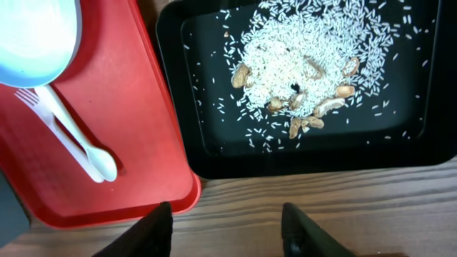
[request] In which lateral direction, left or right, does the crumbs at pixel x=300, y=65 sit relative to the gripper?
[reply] The answer is right.
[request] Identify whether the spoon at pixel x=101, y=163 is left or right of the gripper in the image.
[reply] I'd say left.
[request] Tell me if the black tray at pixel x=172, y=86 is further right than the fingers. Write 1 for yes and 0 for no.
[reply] 0
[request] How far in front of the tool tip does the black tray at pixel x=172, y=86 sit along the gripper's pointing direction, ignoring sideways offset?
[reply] Approx. 16.1 cm.
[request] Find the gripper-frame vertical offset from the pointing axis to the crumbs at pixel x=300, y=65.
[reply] You'd move 3.1 cm up.
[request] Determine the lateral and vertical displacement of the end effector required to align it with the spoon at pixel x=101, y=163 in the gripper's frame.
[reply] It's 17.4 cm left and 10.5 cm down.
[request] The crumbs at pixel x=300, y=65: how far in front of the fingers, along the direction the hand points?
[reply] Approx. 17.2 cm.
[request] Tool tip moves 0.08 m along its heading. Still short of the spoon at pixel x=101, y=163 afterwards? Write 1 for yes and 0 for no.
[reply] 1
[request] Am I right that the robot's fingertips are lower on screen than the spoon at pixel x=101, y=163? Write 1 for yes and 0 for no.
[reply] 1.
